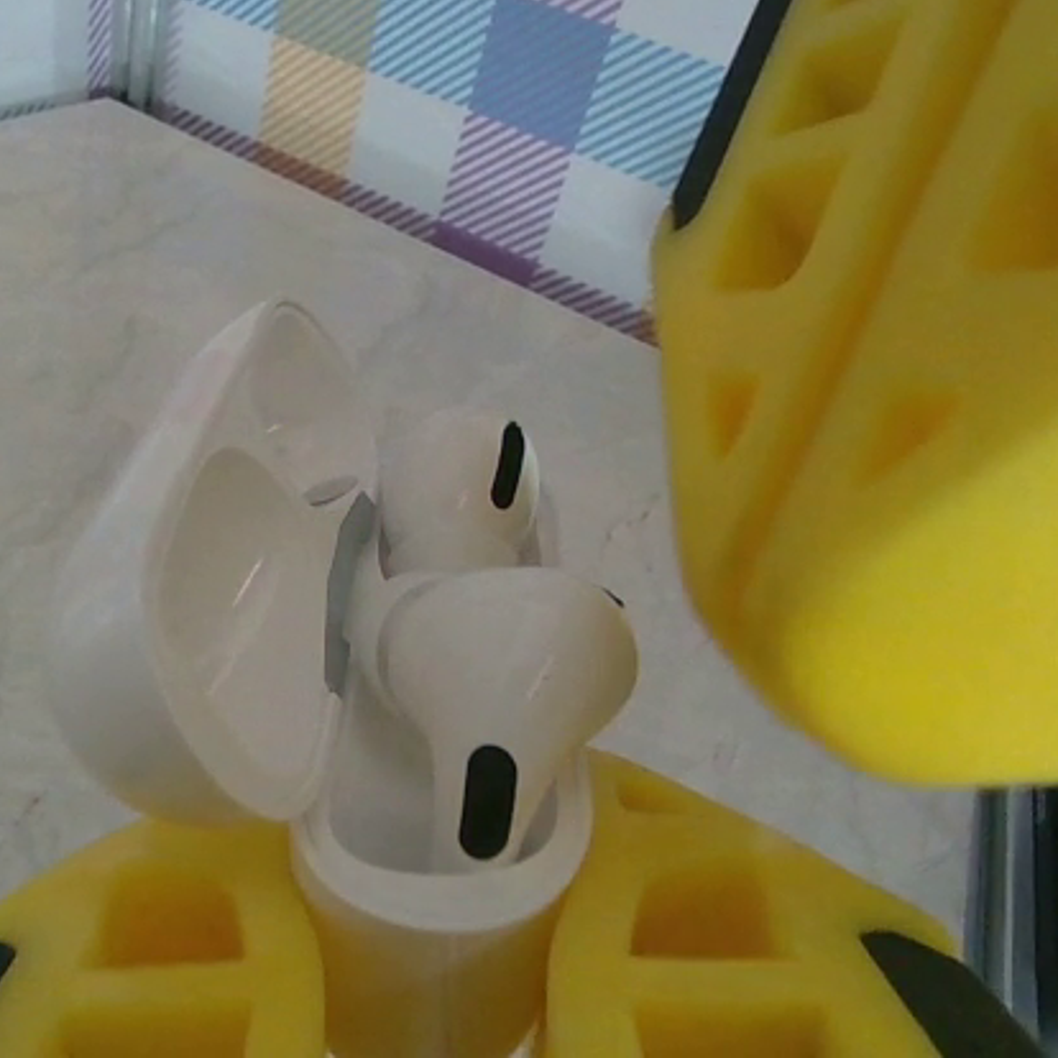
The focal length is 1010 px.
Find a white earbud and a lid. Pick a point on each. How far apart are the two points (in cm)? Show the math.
White earbud: pixel (463, 481), depth ~ 9.2 cm
Lid: pixel (200, 650), depth ~ 6.2 cm
Gap across the image ~ 2.0 cm
Depth gap = 9.2 - 6.2 = 3.0 cm
Distance = sqrt(gap across the image**2 + depth gap**2) = sqrt(2.0**2 + 3.0**2) = 3.6 cm
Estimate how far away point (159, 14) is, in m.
0.81
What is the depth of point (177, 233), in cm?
63.9
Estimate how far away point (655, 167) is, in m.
0.70
